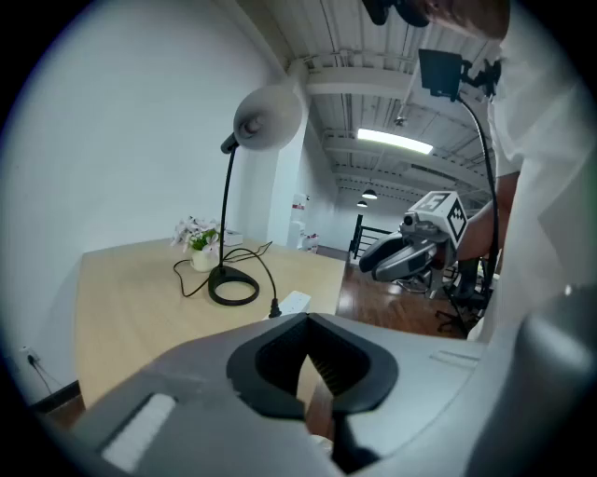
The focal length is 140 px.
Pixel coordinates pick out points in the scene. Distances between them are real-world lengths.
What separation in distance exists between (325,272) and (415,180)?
14.717ft

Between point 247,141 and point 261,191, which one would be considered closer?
point 247,141

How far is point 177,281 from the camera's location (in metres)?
0.322

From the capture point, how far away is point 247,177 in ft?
3.844

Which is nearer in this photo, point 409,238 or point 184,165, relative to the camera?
point 409,238

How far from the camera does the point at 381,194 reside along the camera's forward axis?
156.34 inches

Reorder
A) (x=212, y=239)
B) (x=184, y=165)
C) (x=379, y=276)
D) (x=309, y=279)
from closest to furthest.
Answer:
(x=379, y=276), (x=212, y=239), (x=309, y=279), (x=184, y=165)

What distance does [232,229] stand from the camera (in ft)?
3.766

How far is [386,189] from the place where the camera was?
3.878 m

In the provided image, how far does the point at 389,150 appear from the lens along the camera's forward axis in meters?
2.293

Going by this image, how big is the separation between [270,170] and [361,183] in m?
3.864

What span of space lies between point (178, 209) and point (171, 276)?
1.875 feet

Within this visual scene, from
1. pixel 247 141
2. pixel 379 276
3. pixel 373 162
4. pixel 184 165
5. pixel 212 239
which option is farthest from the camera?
pixel 373 162

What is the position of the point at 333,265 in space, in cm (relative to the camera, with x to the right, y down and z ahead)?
(17.7, 12.6, 71.7)

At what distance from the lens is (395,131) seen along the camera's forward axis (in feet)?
6.221

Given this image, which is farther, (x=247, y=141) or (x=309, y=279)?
(x=309, y=279)

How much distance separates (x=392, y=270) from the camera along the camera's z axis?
6.46 inches

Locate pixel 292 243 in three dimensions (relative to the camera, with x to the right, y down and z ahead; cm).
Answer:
(-9.8, 3.9, 194.2)

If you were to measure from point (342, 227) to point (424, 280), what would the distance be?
440.5 centimetres

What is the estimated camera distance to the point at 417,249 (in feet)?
0.538

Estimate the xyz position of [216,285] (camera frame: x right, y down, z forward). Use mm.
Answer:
(-232, 126, 354)

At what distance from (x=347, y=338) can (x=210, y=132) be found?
119.1 centimetres

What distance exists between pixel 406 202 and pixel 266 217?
4.580 metres
